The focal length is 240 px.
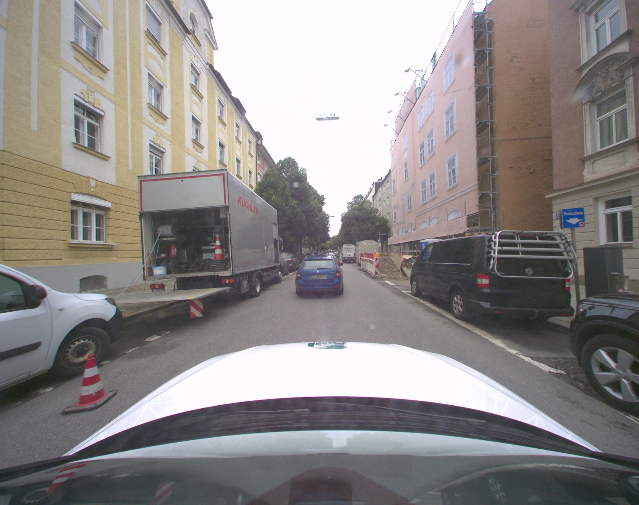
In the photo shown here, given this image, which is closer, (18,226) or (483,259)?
(483,259)

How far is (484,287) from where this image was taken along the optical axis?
189 inches

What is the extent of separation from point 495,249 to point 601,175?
808 centimetres

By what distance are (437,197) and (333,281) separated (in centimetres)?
1463

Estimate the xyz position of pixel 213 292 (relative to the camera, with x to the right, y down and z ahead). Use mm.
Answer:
(-2512, 920, 5416)

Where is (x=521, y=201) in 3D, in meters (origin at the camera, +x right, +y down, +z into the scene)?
(11.13, -2.75, 13.51)

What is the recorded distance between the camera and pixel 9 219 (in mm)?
7242

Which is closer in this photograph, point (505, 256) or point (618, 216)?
point (505, 256)

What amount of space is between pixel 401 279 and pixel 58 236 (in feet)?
48.5

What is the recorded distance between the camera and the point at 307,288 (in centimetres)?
786

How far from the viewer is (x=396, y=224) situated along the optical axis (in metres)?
31.0

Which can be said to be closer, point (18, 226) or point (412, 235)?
point (18, 226)

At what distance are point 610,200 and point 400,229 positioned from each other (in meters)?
20.0

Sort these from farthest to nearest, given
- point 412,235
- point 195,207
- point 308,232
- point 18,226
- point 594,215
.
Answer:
point 308,232
point 412,235
point 594,215
point 18,226
point 195,207

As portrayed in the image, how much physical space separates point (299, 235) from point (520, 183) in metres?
28.6

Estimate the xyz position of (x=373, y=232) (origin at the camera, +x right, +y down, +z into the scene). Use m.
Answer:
(8.18, -3.01, 39.90)

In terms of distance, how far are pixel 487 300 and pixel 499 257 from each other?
0.87 meters

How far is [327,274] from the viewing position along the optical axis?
7972mm

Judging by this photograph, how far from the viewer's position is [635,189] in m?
7.53

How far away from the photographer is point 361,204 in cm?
4013

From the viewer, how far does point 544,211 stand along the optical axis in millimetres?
13408

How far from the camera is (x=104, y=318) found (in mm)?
3507

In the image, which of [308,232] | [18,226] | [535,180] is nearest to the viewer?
[18,226]
